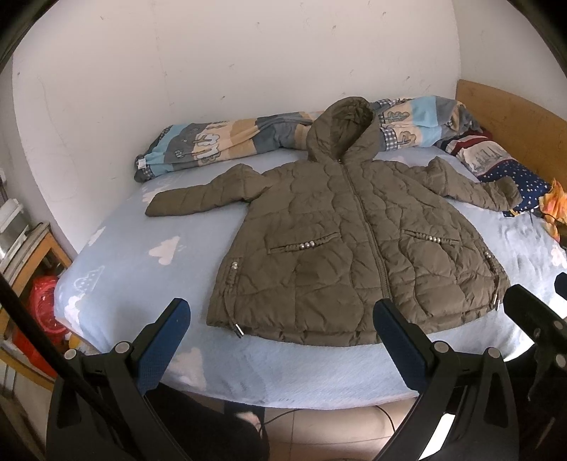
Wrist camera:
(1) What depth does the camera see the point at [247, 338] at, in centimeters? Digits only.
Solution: 28.7
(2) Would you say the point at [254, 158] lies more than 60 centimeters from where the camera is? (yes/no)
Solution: yes
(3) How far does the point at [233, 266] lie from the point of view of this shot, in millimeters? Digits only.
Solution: 349
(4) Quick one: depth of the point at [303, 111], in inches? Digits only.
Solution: 46.1
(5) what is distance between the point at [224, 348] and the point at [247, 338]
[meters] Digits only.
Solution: 0.038
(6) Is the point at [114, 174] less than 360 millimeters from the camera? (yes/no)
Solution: no
